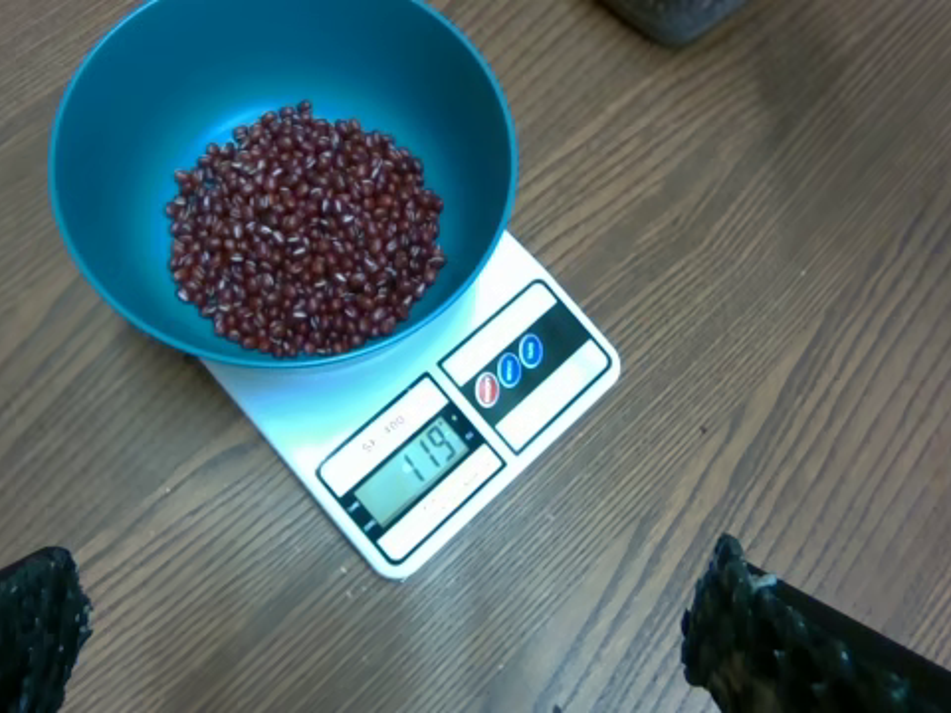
forward distance from the fingertips along the gripper's pointing direction to the teal bowl at (201, 62) (inches): 9.1
Cam-frame end effector up/down to face the teal bowl at (201, 62): up
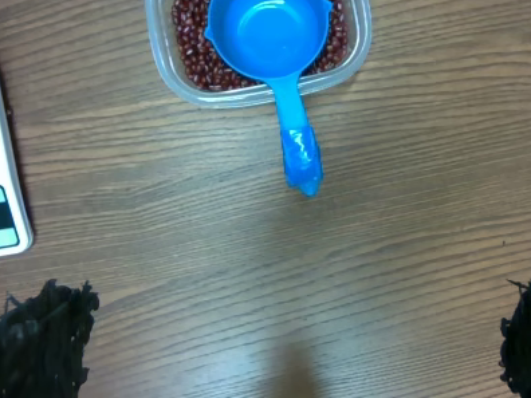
forward distance from the fingertips along the gripper's pointing direction to the blue scoop at (270, 7) (inches): 11.7
Cam-frame end effector up/down to face the blue scoop at (270, 7): up
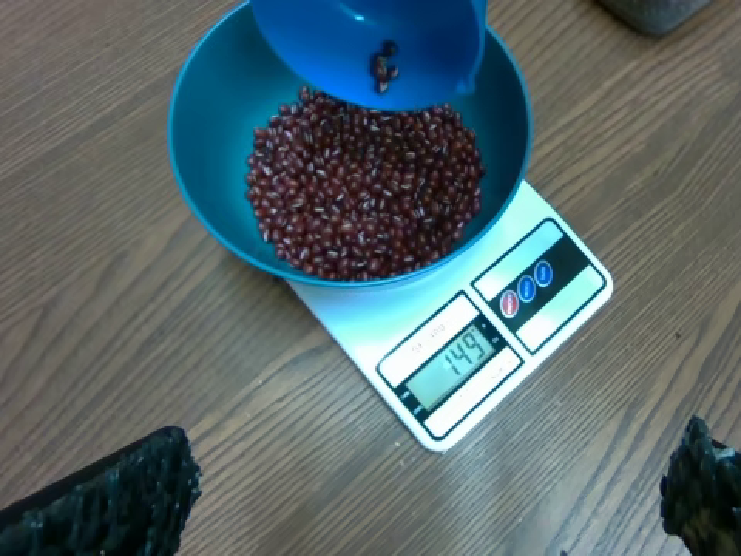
forward distance from the fingertips along the gripper's pointing direction to the scoop at (326, 36) (inches): 6.5
Cam-frame end effector up/down to face the teal-blue bowl at (238, 82): up
